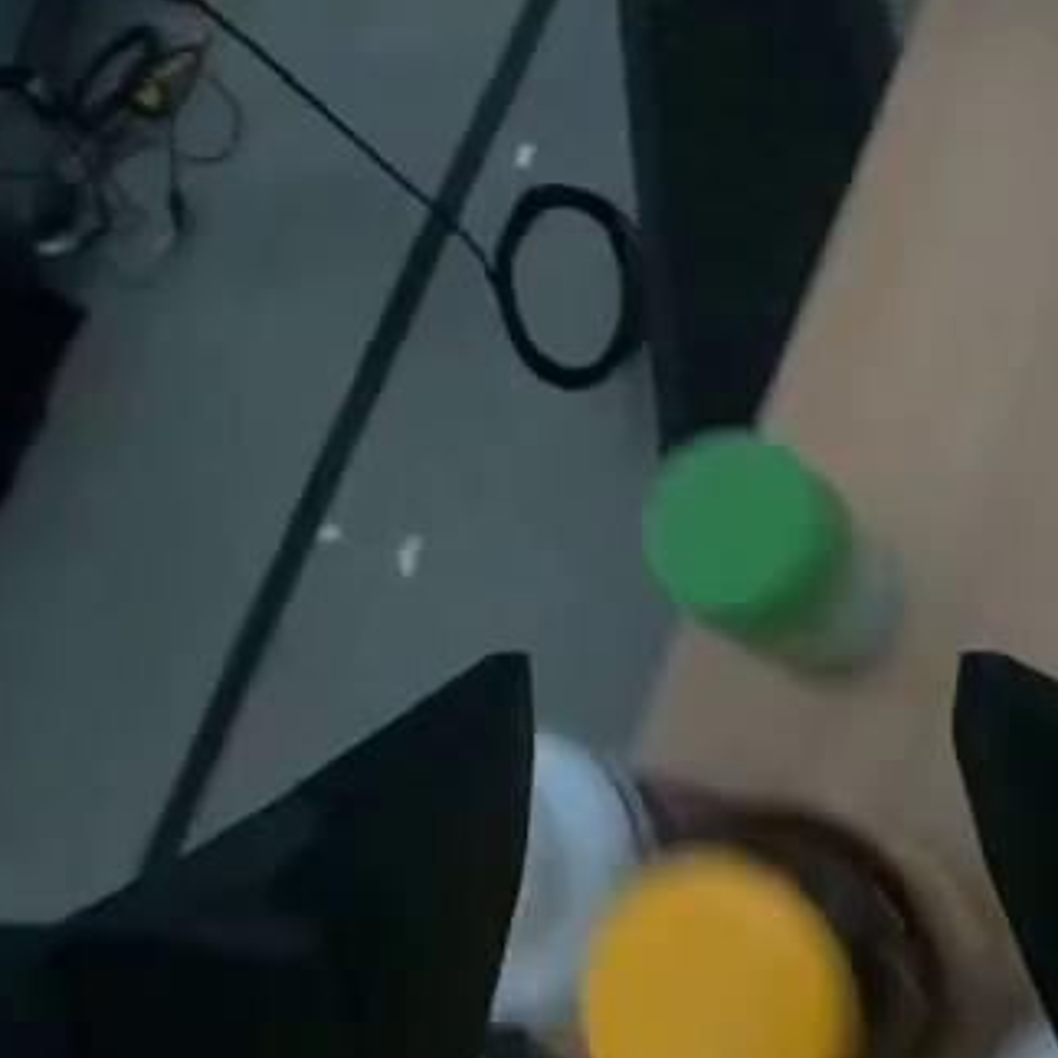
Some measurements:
depth reading for the yellow cap located at 718,974 = 19.1 cm
distance camera to the green cap located at 748,532 = 26.7 cm
width (the green cap located at 748,532) = 5.1 cm
